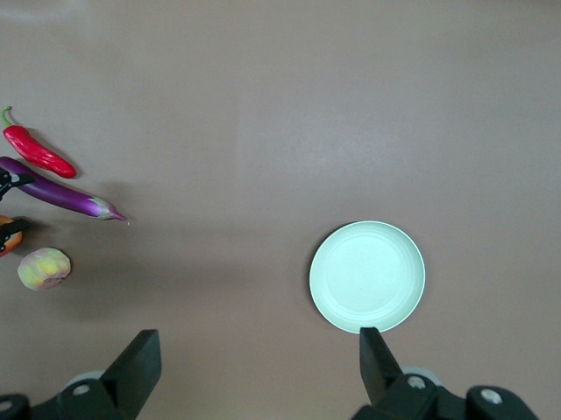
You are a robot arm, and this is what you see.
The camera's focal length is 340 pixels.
- distance from the green plate @ (368, 276) to the spot at pixel (237, 318): 27.4 centimeters
- camera depth of the green plate @ (368, 276): 66.7 centimeters
- the spot at pixel (289, 195) to the spot at pixel (74, 335) straight line: 51.8 centimeters
- the spot at pixel (61, 68) range from camera: 63.3 centimeters
